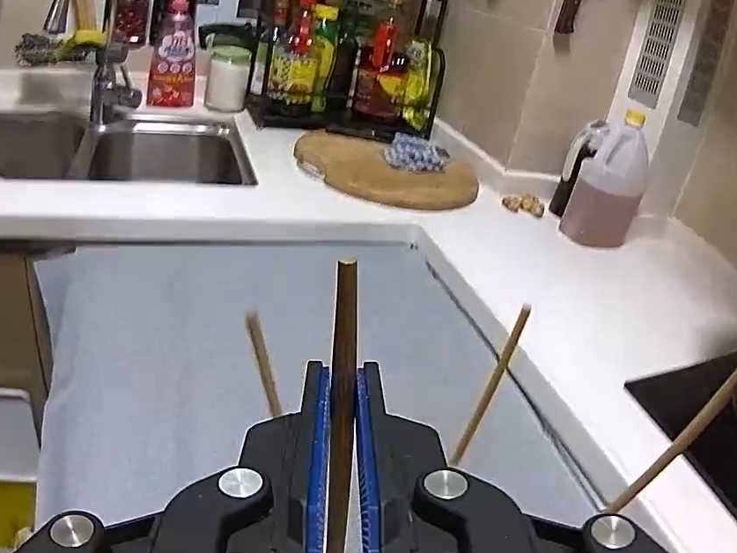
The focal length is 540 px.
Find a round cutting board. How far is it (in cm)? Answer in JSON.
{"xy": [350, 163], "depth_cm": 96.8}
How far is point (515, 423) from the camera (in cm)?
54.5
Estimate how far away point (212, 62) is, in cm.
111.3
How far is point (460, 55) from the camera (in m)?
1.114
